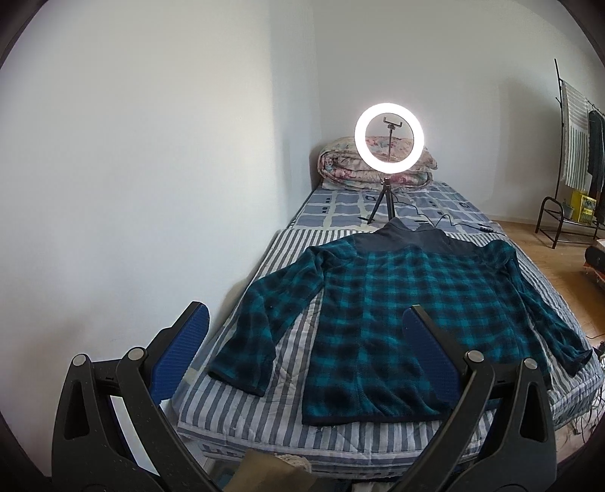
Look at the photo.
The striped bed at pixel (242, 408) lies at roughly 29.9 cm from the camera.
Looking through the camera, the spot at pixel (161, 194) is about 32.7 cm away.
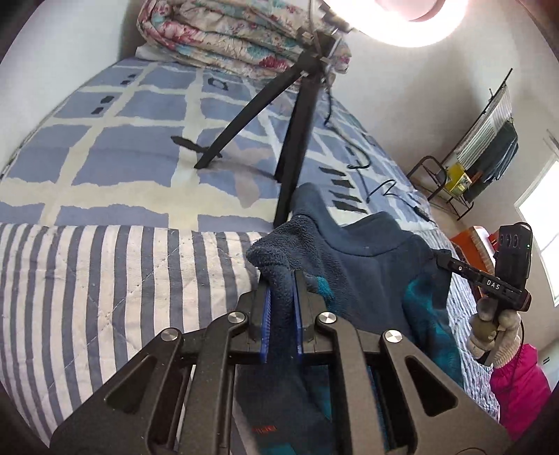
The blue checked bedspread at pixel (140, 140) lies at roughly 22.0 cm from the camera.
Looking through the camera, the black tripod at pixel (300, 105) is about 17.7 cm away.
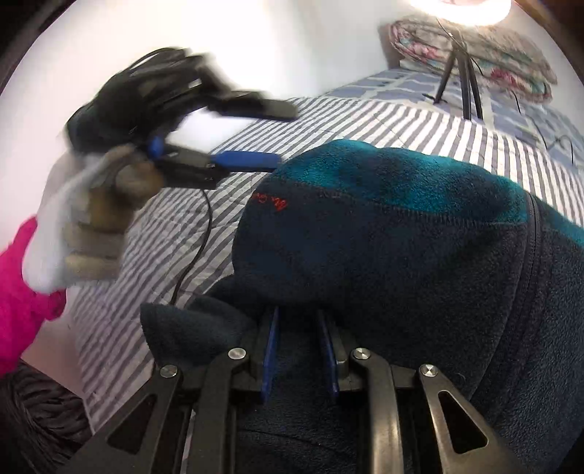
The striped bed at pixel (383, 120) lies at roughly 35.2 cm from the camera.
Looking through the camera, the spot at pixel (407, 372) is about 7.0 cm away.
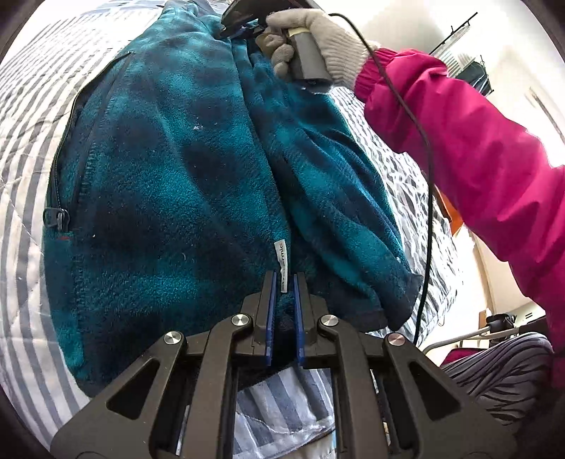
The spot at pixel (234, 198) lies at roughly 14.1 cm from the camera.
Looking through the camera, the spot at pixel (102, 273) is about 8.0 cm away.
